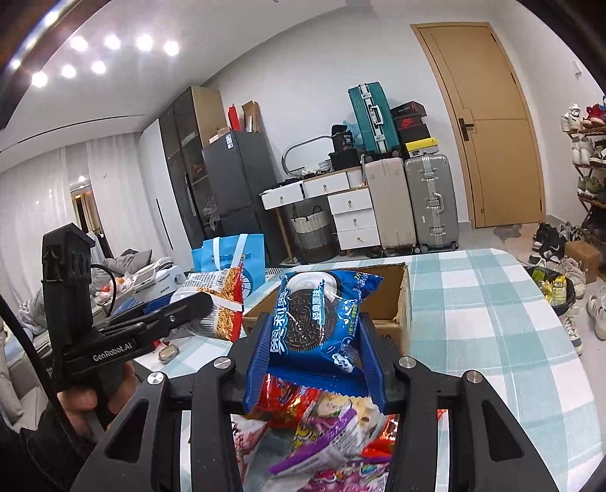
How much distance lies between the spot at pixel (164, 227) and the blue cookie packet seen at (322, 314), point to point? No need to be exact. Tell me briefly.
About 13 feet.
Distance of the spot at pixel (332, 135) from the lens? No need to be exact. Tell me briefly.
About 7 feet.
Compare the spot at pixel (238, 230) with the blue cookie packet seen at (322, 314): which one is closer to the camera? Tell me briefly.
I'd say the blue cookie packet seen at (322, 314).
Find out if the spot at pixel (466, 303) is farther than 2 feet from the camera
Yes or no?
No.
The spot at pixel (331, 98) and the spot at pixel (188, 209): which one is nearer to the camera? Tell me briefly.
The closer one is the spot at pixel (331, 98).
